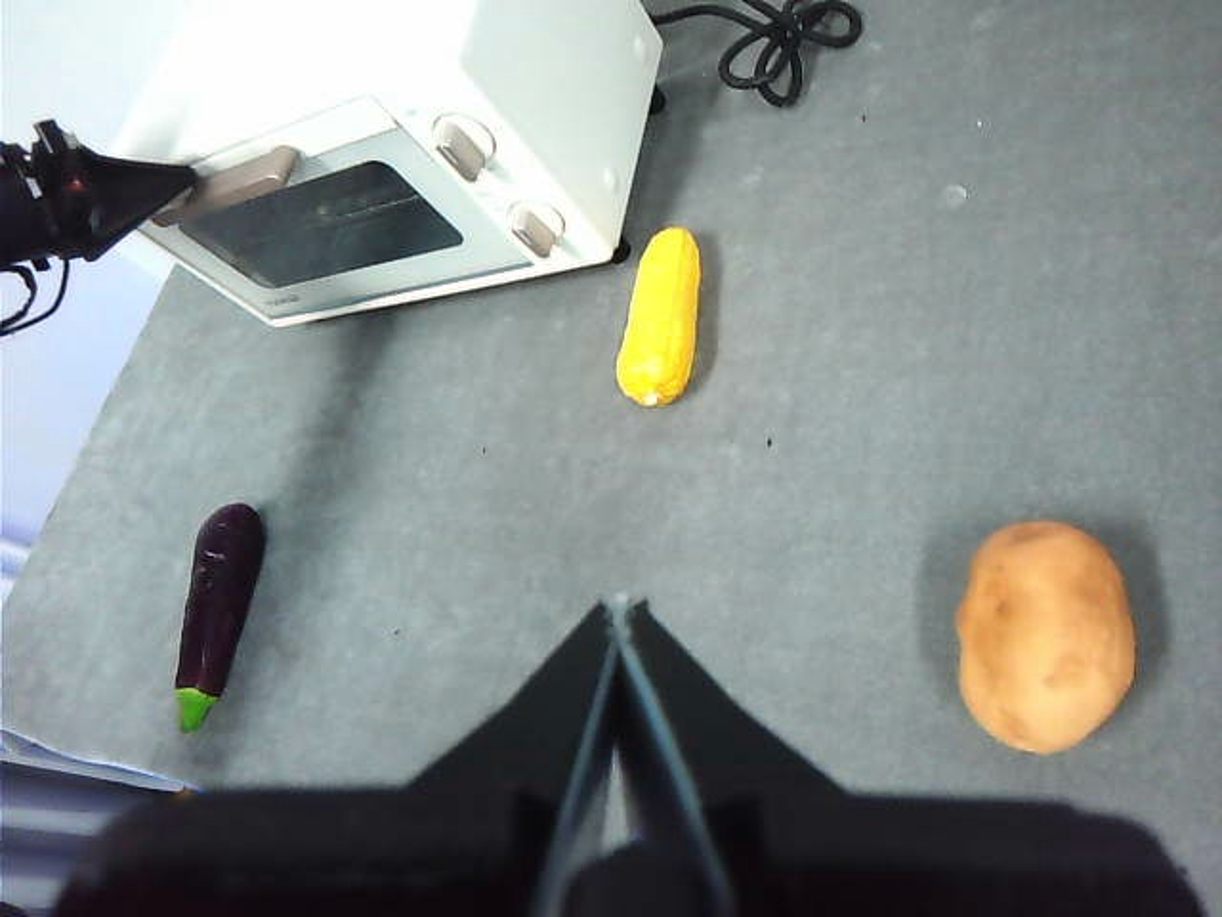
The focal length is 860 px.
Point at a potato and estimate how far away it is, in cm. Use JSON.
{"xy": [1045, 635], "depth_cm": 32.5}
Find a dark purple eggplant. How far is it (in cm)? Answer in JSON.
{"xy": [220, 606], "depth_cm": 63.2}
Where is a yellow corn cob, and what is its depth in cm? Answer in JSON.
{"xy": [659, 314], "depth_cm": 52.6}
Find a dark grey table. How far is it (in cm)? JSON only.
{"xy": [821, 476], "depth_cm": 46.6}
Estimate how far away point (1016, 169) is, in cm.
48.7
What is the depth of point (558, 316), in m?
0.63
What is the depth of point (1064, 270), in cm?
44.7
